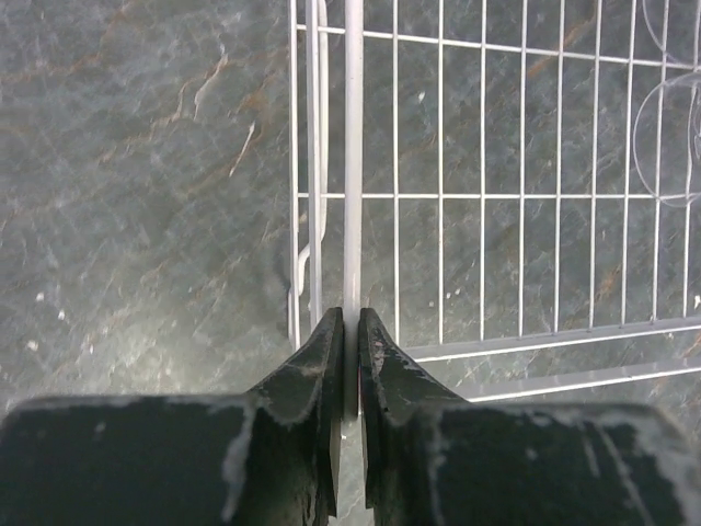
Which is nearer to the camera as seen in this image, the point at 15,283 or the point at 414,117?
the point at 15,283

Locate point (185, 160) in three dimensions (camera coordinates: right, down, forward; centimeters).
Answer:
(-9.8, -5.8, 24.1)

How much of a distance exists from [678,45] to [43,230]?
1.488ft

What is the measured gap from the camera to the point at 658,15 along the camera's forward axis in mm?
320

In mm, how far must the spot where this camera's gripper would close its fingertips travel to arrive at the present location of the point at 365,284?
126

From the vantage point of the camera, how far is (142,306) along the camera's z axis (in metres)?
0.241

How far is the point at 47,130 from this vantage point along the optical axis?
0.223 metres

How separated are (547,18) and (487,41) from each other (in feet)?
0.167

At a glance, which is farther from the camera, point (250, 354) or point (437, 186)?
point (437, 186)

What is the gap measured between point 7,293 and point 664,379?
46.2 centimetres

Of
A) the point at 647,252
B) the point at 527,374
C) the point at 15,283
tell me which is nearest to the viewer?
the point at 15,283

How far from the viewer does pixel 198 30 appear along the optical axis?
0.238m

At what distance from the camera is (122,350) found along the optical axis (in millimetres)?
240

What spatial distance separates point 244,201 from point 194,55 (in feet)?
0.281

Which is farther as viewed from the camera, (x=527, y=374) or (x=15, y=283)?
(x=527, y=374)

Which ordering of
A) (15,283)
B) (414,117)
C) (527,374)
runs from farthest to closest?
(527,374), (414,117), (15,283)

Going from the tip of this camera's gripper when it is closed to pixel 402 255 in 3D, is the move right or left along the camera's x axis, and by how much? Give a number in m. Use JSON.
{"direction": "right", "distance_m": 0.032}

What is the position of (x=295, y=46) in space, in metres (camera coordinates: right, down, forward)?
(-0.037, -0.128, 0.253)

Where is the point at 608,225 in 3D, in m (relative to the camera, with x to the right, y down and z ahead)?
(0.191, -0.028, 0.322)

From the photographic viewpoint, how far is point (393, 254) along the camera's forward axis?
10.96 inches

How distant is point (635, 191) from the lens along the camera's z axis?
0.327 meters

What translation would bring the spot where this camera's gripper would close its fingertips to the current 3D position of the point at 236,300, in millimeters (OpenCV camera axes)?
(-70, 4, 105)

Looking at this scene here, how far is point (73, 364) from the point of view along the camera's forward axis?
0.767ft

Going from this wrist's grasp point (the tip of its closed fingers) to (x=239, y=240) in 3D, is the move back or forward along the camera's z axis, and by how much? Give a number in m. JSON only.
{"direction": "forward", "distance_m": 0.103}

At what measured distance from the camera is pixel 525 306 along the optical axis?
0.308 metres

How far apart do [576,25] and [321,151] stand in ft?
0.692

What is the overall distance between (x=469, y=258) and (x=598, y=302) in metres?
0.118
